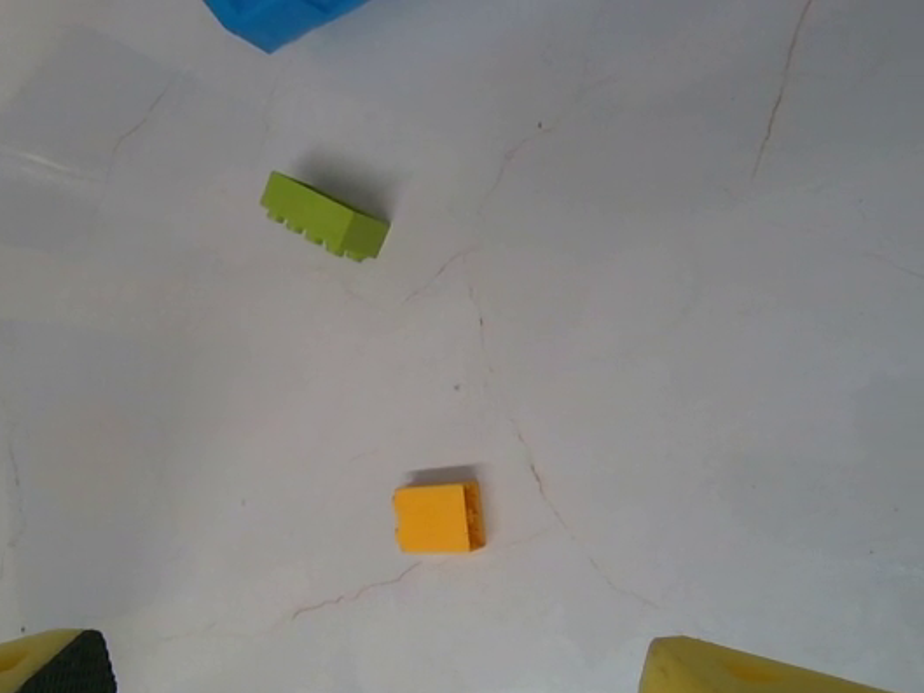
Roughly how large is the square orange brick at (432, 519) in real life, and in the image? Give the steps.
Actual span ≈ 4.1 cm
Opposite edges: (396, 522), (480, 516)
Span in pixels = √((480 − 396)² + (522 − 516)²) = 84 px
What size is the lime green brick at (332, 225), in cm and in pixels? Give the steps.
Actual span ≈ 6.9 cm
Opposite edges: (264, 193), (379, 247)
Span in pixels = √((379 − 264)² + (247 − 193)²) = 127 px
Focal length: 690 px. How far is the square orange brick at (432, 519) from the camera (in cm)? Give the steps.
Depth = focal length × actual span / span in pixels = 690 × 4.1 / 84 = 33.7 cm
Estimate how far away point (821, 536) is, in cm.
24.1
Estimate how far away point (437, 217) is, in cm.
33.4
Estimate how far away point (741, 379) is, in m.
0.256
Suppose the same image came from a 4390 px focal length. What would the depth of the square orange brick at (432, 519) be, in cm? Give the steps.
Depth = focal length × actual span / span in pixels = 4390 × 4.1 / 84 = 214.3 cm
